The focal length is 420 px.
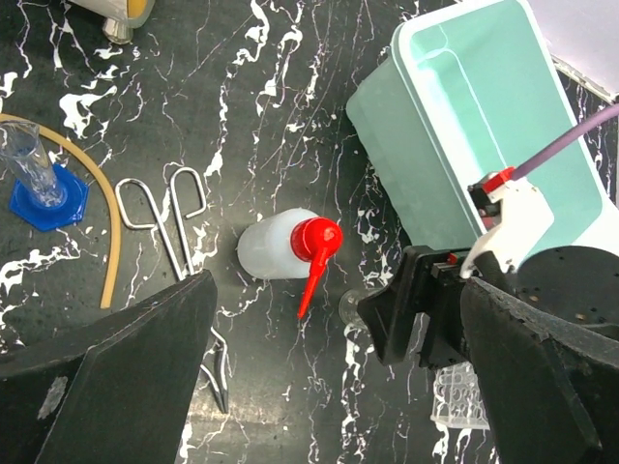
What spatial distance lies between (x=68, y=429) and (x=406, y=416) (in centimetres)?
48.4

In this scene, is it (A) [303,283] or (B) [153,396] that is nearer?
(B) [153,396]

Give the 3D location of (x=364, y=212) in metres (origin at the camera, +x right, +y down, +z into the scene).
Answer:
(0.066, -0.024, 0.497)

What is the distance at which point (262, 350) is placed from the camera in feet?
1.403

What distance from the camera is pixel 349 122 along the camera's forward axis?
502mm

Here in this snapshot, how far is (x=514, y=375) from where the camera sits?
10.1 cm

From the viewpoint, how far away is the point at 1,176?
0.355 metres

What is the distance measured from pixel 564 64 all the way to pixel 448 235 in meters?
0.515

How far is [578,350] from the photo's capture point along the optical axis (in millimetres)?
76

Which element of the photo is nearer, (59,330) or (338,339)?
(59,330)

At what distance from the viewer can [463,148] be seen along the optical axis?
22.35 inches

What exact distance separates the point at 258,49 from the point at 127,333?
43.0cm

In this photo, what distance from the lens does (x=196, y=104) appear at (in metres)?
0.428

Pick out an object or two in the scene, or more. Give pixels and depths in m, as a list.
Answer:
- yellowish tubing (114, 221): 0.382 m

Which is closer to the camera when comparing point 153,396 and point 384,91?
point 153,396

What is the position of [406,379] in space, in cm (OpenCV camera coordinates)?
(11.9, 17.9, 49.7)

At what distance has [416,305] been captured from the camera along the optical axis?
30.2 cm

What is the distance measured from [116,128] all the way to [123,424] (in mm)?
358
